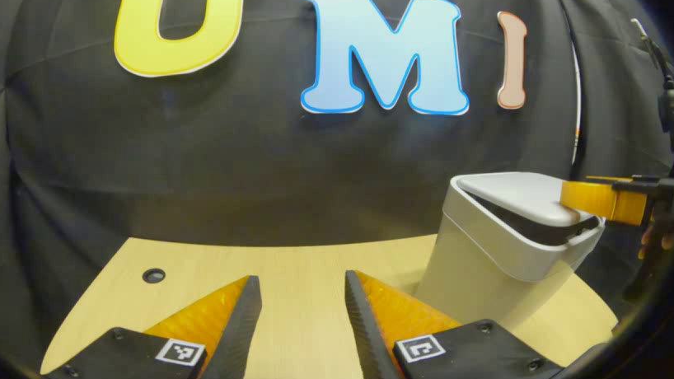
[INFO] point (318, 162) range from camera: 543 millimeters.
[INFO] spatial distance point (278, 25) to point (318, 162): 337 millimeters.
[INFO] point (275, 82) observed depth: 464 millimeters.
